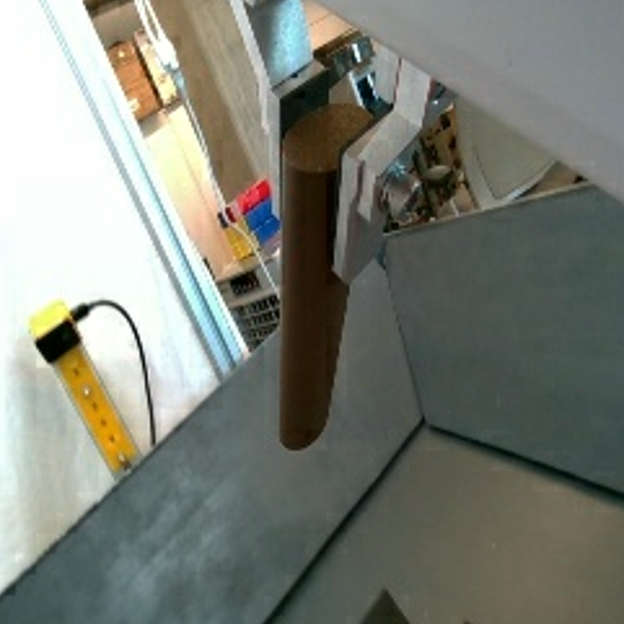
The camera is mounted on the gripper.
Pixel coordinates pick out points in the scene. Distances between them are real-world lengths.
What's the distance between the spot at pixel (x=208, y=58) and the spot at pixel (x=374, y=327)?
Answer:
117.1 inches
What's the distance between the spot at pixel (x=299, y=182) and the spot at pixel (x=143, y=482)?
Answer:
17.6 inches
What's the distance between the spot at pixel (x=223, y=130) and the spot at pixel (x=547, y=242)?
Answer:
121.9 inches
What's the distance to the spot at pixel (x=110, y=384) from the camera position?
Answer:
22.0 inches
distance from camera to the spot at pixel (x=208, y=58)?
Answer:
119.3 inches
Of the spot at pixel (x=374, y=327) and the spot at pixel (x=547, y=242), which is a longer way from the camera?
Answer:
The spot at pixel (x=374, y=327)
